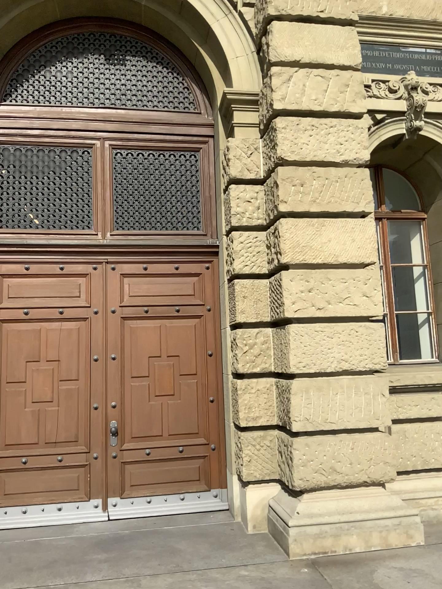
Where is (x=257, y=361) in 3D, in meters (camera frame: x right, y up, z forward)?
(0.38, -0.74, 4.94)

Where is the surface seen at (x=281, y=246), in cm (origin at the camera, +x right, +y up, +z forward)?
(59, 41, 473)

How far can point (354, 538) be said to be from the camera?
4156 millimetres

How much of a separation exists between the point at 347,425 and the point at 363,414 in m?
0.19

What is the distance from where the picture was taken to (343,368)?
14.7 feet

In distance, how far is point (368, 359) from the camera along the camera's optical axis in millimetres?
4516

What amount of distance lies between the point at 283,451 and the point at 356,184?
2.68 m

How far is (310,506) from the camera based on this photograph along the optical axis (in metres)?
4.18

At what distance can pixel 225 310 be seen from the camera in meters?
4.95

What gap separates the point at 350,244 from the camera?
4629 millimetres

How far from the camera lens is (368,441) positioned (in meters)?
4.45

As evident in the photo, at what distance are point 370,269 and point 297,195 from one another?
1025 millimetres

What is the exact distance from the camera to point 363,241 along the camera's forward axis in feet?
15.2

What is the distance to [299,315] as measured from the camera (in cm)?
454

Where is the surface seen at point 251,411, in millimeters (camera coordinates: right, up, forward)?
(313, -1255, 4957)
